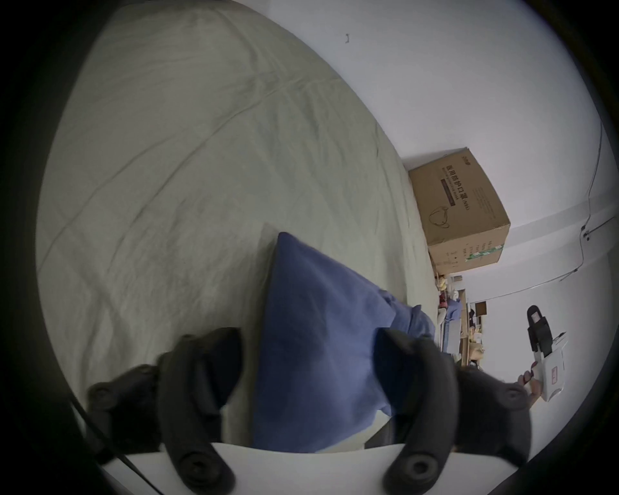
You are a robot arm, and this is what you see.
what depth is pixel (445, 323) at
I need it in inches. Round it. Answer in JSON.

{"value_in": 35}

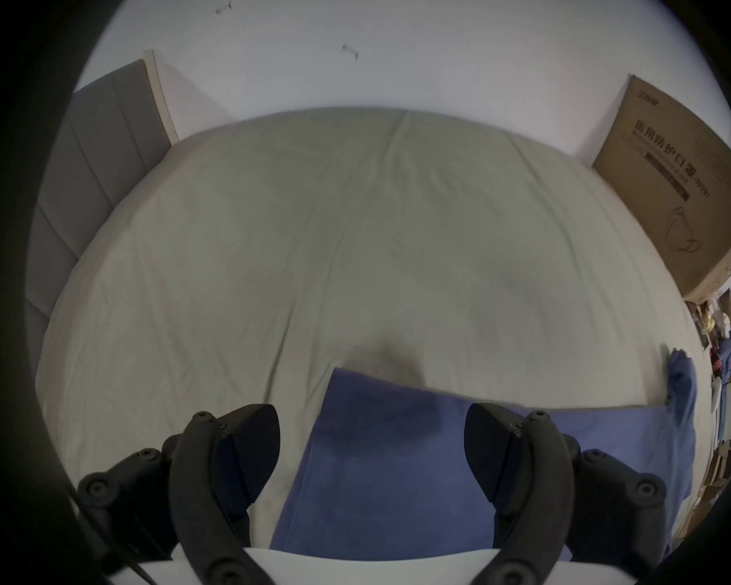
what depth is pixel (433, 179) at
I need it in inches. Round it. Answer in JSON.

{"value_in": 14}

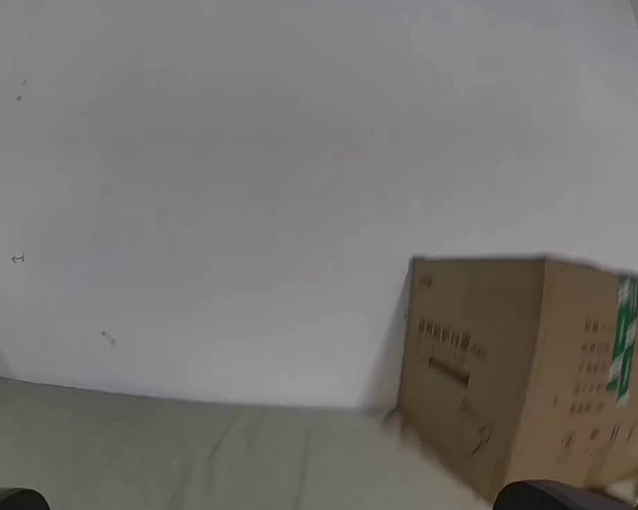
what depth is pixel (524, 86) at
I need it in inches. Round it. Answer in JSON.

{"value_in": 52}

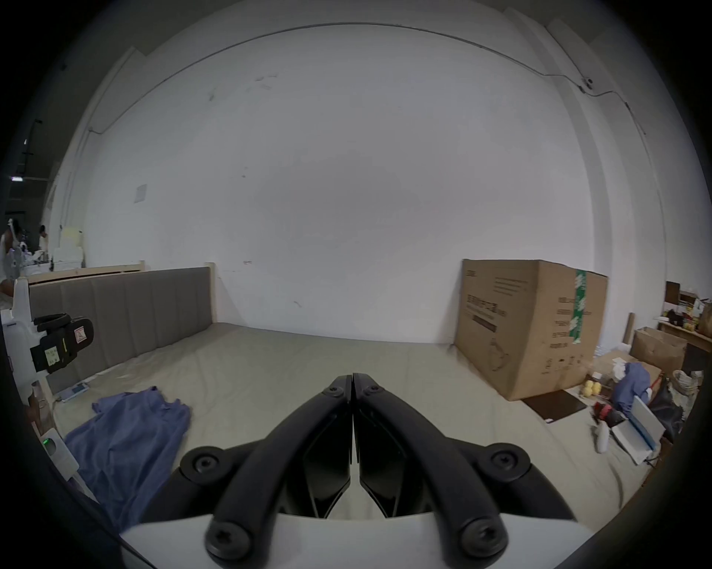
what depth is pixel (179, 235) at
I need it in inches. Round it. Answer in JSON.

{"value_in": 44}

